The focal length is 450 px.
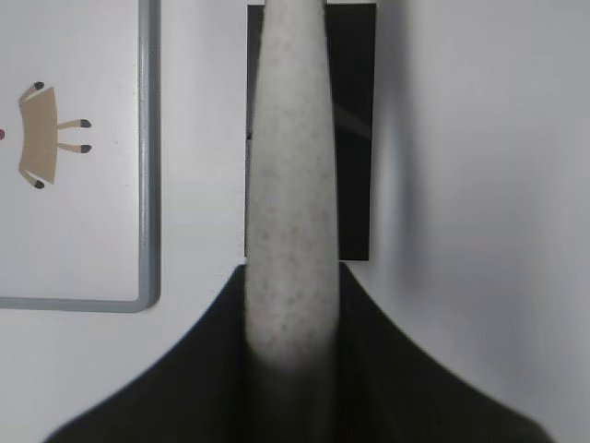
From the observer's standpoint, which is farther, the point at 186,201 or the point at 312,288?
the point at 186,201

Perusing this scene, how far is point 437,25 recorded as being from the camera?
10.96 inches

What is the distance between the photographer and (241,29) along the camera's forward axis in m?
0.288

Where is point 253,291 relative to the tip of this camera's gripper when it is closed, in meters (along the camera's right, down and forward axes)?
(-0.007, -0.009, -0.035)

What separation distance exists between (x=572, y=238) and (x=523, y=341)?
0.233 feet

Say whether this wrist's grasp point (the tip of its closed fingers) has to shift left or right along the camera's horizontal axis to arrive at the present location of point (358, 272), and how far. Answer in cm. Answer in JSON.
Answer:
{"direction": "right", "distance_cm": 4.1}

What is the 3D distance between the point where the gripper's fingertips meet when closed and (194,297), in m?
0.195

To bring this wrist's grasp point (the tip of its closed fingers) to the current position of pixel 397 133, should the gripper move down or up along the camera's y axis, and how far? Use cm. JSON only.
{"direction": "up", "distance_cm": 7.0}

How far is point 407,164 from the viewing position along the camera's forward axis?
0.934 ft

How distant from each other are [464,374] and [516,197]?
0.381 feet

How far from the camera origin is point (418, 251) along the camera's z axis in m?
0.288

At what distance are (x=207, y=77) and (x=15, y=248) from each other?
0.172m

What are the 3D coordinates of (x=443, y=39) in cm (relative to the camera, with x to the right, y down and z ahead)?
(9.0, -10.1, 27.9)

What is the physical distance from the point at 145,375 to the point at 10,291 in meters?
0.292

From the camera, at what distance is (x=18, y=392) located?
0.314 meters

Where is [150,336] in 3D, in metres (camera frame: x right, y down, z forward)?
(-0.098, 0.088, 0.305)

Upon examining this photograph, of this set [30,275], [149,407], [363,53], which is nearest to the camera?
[149,407]

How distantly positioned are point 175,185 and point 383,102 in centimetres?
14.4

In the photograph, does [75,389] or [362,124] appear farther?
[75,389]

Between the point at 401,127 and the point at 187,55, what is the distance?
0.472 ft

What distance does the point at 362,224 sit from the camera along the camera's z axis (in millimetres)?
285

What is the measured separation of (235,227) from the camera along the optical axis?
29.6cm

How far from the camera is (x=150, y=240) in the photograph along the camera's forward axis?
0.299 meters

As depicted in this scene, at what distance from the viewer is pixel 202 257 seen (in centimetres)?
29.9

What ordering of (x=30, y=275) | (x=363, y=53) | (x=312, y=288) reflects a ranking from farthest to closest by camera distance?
(x=30, y=275) > (x=363, y=53) > (x=312, y=288)

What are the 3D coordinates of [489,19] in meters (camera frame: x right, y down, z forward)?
(0.117, -0.112, 0.276)

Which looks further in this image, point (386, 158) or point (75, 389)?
point (75, 389)
